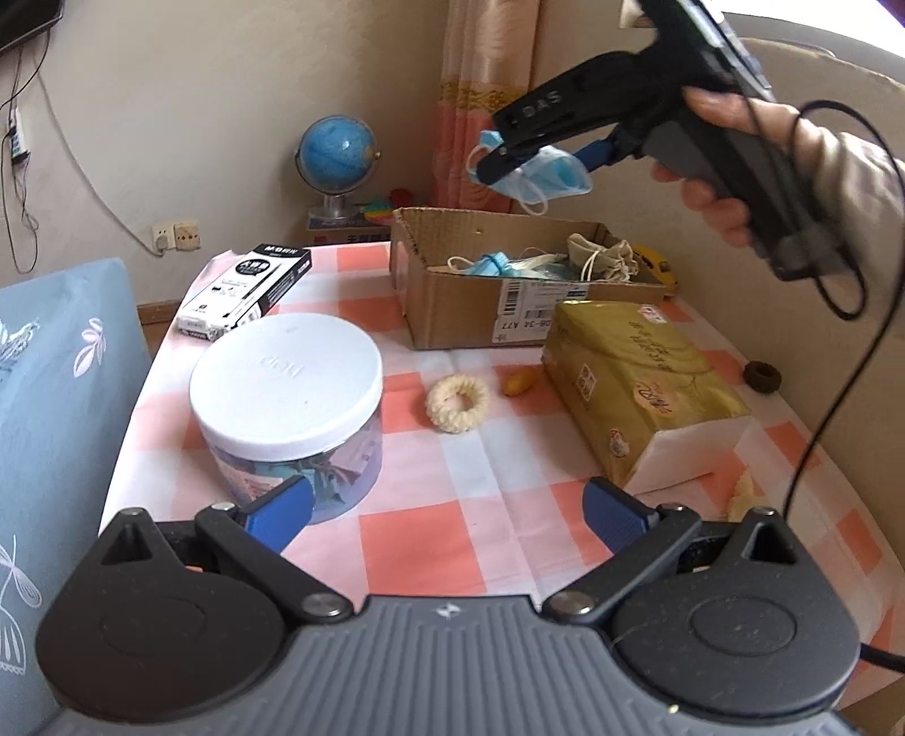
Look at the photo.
To get the box at (240, 295) over to the cream scrunchie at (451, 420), would it have to go right or left in the image?
right

Down or up in the picture: which way must the box at (240, 295) go to end up at the cream scrunchie?
down

If the fingers spread to 2.8 cm, is the cream scrunchie narrow enough for them? (yes/no)
no

